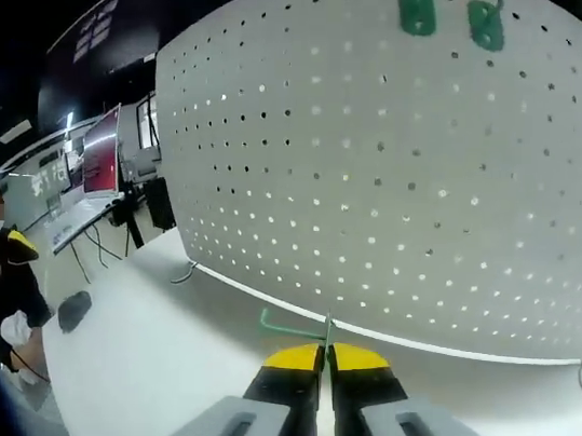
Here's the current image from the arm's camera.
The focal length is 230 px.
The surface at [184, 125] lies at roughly 10 inches from the camera.
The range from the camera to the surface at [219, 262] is 13 inches.
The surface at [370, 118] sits 6 inches from the camera.
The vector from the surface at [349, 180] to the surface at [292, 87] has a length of 4 inches.
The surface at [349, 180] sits 7 inches from the camera.
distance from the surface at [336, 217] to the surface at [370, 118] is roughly 3 inches
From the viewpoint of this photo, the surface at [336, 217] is 8 inches away.
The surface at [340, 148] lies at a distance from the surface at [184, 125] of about 8 inches.
